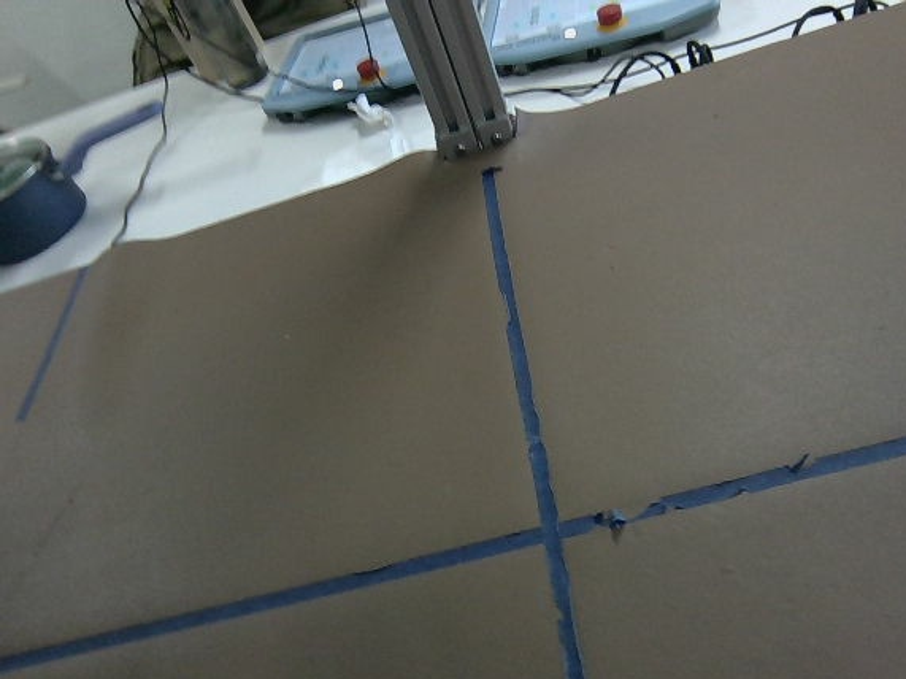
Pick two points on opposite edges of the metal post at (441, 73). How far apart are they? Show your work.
Physical size: about 6.0 cm
Edges: (416, 82), (488, 57)
Size in the image = sqrt((488 - 416)^2 + (82 - 57)^2) = 76 px
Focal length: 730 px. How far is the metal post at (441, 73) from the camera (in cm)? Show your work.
Distance = focal length * physical size / size in the image = 730 * 6.0 / 76 = 57.6 cm
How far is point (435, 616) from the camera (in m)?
0.37
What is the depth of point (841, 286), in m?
0.44
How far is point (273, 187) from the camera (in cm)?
90.8
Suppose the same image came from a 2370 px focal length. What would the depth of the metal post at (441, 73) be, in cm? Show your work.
Distance = focal length * physical size / size in the image = 2370 * 6.0 / 76 = 187.1 cm
